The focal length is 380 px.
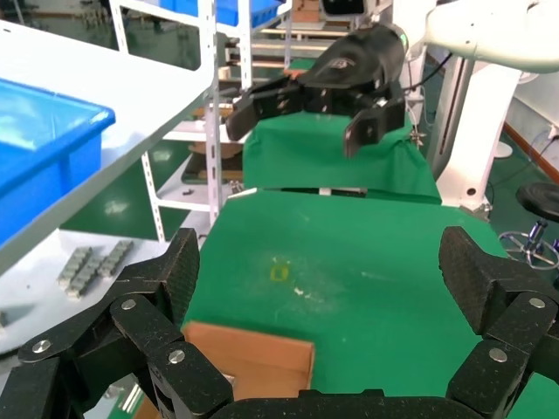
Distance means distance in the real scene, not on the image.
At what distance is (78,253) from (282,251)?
1.553 ft

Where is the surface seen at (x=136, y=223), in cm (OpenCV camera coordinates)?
(-81.7, 7.8, 220.2)

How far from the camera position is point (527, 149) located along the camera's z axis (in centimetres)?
312.1

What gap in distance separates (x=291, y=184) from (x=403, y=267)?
76.9cm

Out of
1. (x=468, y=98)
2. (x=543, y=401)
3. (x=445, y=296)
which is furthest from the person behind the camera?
(x=468, y=98)

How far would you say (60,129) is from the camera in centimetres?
37.3

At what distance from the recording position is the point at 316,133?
4.227 ft

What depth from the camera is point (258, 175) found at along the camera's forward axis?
141.1 centimetres

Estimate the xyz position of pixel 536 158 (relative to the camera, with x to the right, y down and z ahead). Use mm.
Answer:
(2080, -413, 2987)

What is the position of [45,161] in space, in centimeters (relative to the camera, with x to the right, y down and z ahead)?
(-17.3, -3.5, 28.6)

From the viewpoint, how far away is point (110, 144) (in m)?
0.42

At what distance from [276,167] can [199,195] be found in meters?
0.51

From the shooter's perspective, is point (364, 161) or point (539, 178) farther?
point (539, 178)

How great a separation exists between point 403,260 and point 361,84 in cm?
47.7

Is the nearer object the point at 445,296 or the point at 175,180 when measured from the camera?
the point at 445,296

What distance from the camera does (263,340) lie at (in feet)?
1.62

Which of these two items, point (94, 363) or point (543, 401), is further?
point (543, 401)

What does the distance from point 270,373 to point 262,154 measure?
97.8cm

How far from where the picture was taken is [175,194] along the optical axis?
5.782ft

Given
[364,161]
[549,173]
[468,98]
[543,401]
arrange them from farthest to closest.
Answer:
[549,173] → [468,98] → [364,161] → [543,401]

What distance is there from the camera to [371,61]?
322 mm

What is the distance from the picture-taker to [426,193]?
128.3 centimetres

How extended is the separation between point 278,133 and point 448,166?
3.223 feet
